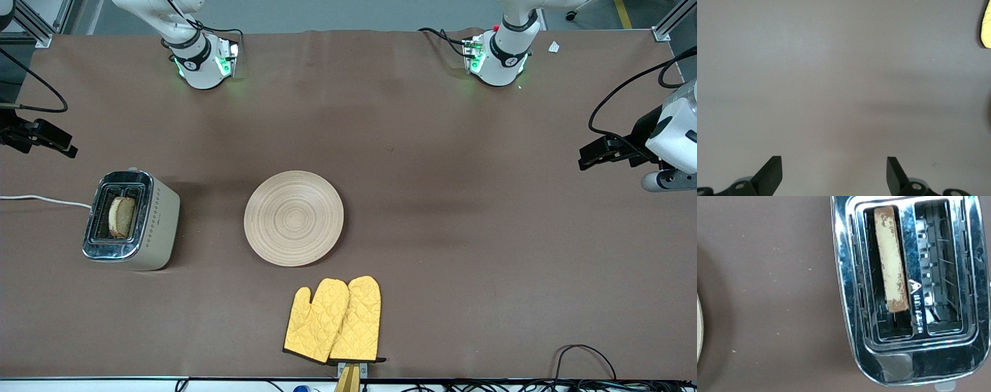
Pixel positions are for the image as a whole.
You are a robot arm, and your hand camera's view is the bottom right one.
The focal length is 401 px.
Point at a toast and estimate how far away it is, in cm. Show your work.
Pixel: (888, 272)
Endpoints: (883, 208), (898, 311)
Apparent size = sqrt((898 - 883)^2 + (311 - 208)^2) = 104 px
Actual size ≈ 10.8 cm
Depth = focal length * actual size / apparent size = 401 * 10.8 / 104 = 41.6 cm
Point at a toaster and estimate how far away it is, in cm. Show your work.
Pixel: (912, 277)
Endpoints: (837, 275), (986, 255)
Apparent size = sqrt((986 - 837)^2 + (275 - 255)^2) = 150 px
Actual size ≈ 15.6 cm
Depth = focal length * actual size / apparent size = 401 * 15.6 / 150 = 41.7 cm
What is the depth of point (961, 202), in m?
0.406
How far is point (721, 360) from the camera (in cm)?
61.1
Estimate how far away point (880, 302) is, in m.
0.435
